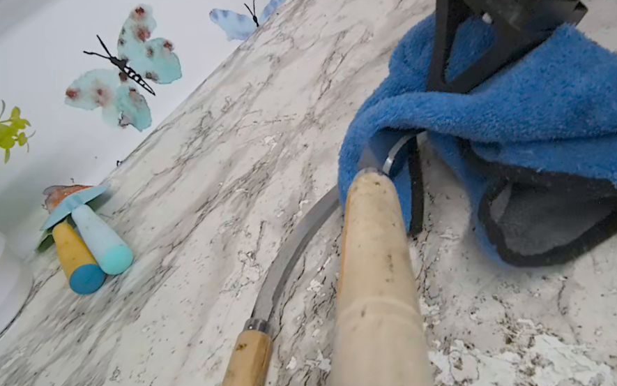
The depth at the spot at 538,272 is 0.228 meters.
The distance of the spot at 20,165 from the blue rag located at 563,121 is about 0.550 meters.
Of the spot at 591,349 and the spot at 199,343, the camera is closer to the spot at 591,349.
The distance from the camera to the blue rag located at 563,121 is 0.195 meters.
